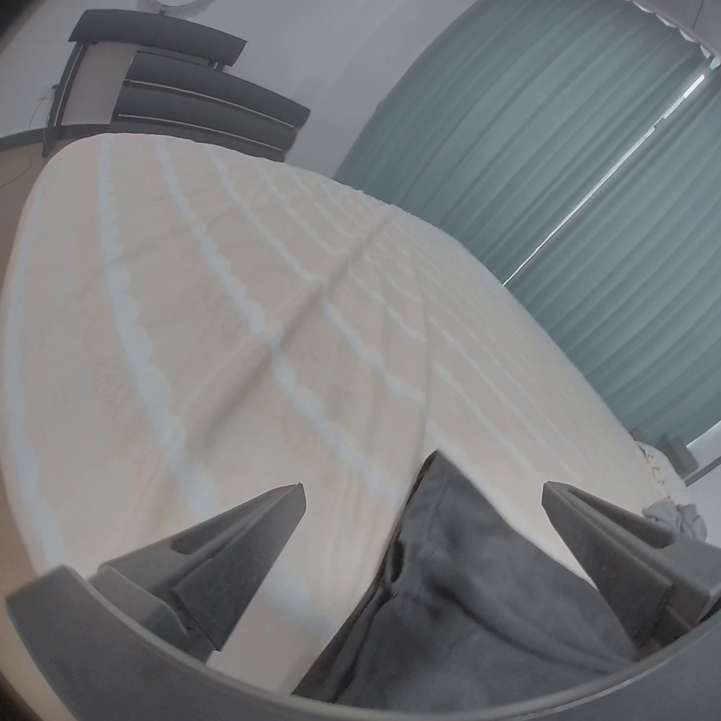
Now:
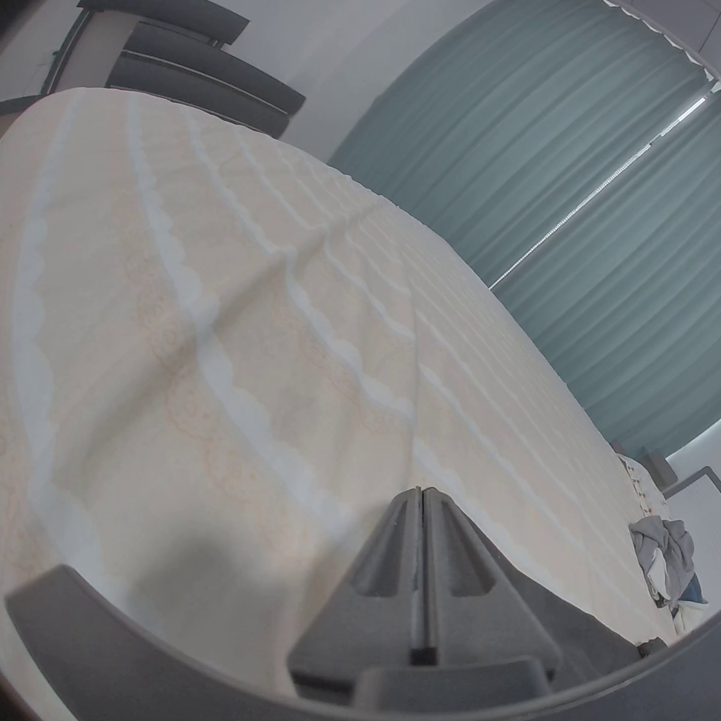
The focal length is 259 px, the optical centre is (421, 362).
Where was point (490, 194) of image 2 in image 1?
[499, 190]
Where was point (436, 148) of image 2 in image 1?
[442, 148]
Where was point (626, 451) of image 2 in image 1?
[647, 439]
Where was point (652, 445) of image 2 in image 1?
[672, 432]
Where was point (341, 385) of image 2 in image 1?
[370, 381]
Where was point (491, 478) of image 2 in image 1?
[493, 454]
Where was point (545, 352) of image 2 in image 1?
[562, 343]
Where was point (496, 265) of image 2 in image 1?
[510, 259]
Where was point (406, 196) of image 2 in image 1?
[417, 197]
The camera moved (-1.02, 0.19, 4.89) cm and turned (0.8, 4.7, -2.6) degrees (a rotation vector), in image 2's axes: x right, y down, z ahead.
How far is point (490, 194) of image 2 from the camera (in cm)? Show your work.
Same point in image 1: (499, 190)
Lens distortion: too large to triangulate
Depth ≈ 137.3 cm
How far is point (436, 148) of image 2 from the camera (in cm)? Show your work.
Same point in image 1: (442, 148)
Lens distortion: too large to triangulate
Depth ≈ 139.5 cm
